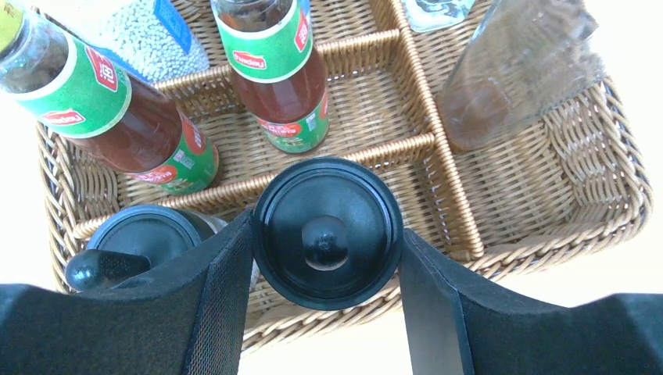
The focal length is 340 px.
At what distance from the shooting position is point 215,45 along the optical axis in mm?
306

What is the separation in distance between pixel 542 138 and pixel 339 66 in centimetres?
18.0

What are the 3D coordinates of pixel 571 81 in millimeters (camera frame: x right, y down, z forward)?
(109, -51, 155)

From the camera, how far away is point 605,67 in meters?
0.144

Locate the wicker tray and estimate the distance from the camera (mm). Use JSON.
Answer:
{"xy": [618, 180], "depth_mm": 232}

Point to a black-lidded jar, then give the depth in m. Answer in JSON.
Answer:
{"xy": [327, 198], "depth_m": 0.127}

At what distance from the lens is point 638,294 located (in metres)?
0.035

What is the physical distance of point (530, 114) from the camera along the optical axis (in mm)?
194

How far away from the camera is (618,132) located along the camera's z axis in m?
0.229

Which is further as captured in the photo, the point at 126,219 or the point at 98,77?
the point at 126,219

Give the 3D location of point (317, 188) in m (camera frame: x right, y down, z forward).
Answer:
(-0.007, -0.001, 0.128)

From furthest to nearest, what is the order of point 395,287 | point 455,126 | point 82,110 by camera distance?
point 455,126 > point 395,287 > point 82,110

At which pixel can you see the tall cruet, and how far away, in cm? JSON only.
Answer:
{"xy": [507, 70], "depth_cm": 17.1}

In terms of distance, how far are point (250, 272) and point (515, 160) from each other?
10.20 inches

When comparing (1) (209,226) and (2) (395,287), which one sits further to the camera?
(2) (395,287)

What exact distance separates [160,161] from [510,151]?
264 millimetres

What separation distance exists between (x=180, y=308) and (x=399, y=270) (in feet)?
0.274

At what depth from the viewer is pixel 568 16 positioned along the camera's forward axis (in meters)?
0.128

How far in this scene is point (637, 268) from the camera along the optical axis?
0.273m

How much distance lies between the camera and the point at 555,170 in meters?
0.273
